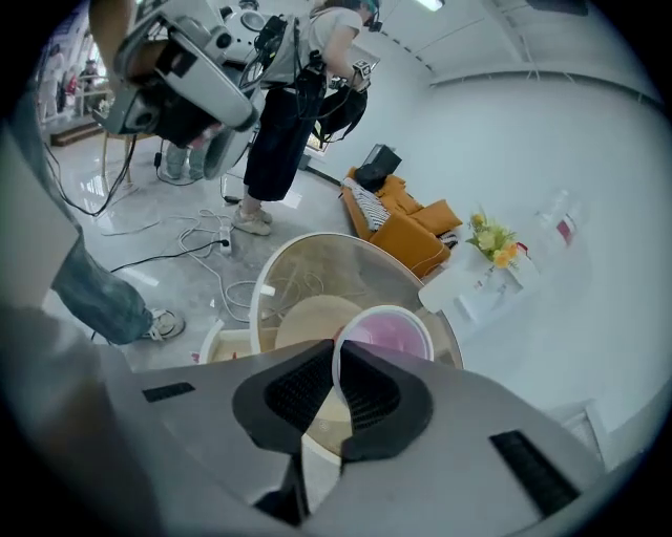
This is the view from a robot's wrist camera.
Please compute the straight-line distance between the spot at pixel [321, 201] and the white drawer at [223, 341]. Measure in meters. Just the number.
1.825
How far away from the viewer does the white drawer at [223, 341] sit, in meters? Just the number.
0.413
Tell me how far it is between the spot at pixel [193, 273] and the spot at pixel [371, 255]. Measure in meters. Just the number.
0.789
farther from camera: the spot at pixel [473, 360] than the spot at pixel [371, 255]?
Yep
